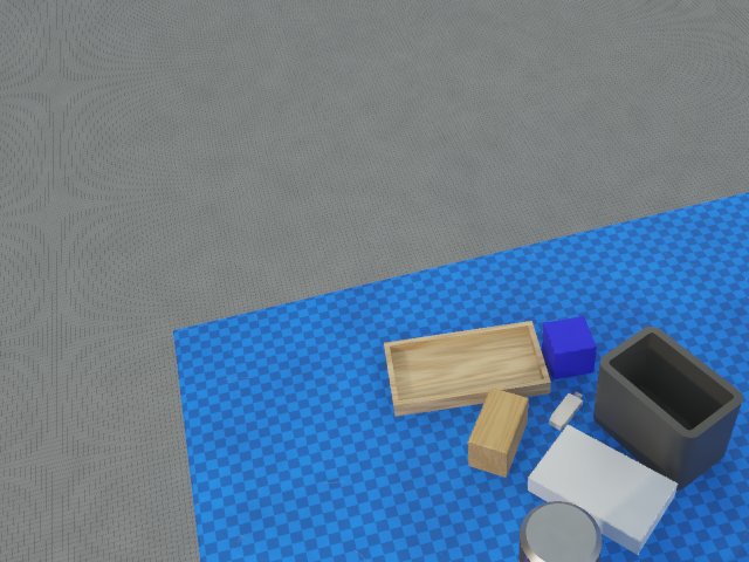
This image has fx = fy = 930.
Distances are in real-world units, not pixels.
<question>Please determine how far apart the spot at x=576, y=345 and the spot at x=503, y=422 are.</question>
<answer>11cm</answer>
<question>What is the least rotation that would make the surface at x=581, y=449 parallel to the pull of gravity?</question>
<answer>90 degrees</answer>
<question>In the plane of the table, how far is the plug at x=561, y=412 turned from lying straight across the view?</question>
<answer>51 degrees</answer>
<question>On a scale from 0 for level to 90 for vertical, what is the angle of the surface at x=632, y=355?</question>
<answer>90 degrees</answer>
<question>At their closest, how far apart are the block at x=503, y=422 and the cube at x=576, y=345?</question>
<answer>5cm</answer>
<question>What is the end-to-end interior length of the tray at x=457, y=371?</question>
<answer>13cm</answer>
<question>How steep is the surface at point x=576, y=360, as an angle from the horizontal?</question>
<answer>90 degrees</answer>
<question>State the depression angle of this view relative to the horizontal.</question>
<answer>46 degrees</answer>
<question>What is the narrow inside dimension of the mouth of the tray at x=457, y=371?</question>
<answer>6cm</answer>
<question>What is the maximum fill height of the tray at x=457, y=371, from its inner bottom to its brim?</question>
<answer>1cm</answer>
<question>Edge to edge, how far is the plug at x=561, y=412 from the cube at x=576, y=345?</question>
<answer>2cm</answer>
